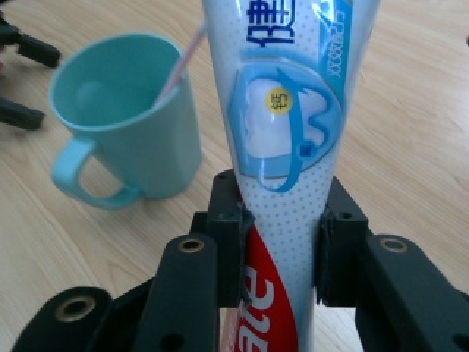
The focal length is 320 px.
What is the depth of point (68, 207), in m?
0.27
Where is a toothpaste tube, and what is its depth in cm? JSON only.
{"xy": [289, 43], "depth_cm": 6.3}
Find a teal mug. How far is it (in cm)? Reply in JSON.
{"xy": [138, 134], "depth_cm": 18.5}
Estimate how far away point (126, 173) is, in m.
0.22
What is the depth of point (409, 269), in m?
0.06
